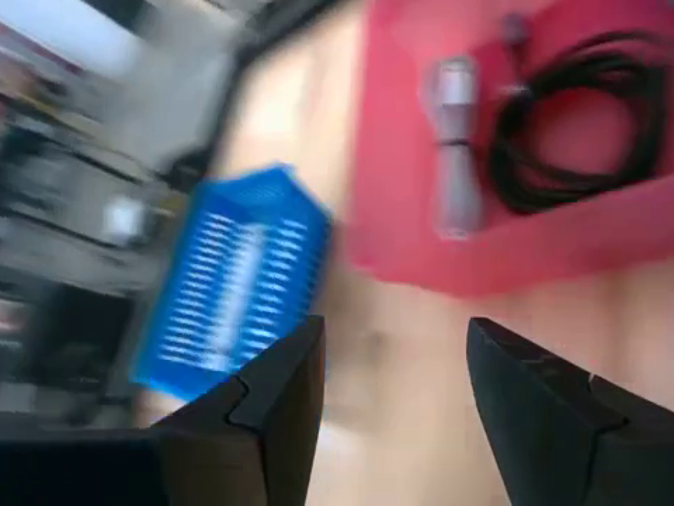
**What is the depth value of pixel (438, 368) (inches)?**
around 9 in

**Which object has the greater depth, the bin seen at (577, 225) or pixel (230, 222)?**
pixel (230, 222)

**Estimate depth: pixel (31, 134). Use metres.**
around 2.69 m

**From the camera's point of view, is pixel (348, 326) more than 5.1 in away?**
yes

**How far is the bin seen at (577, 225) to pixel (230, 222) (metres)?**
around 0.28 m

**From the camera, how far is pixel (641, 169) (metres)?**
around 0.18 m

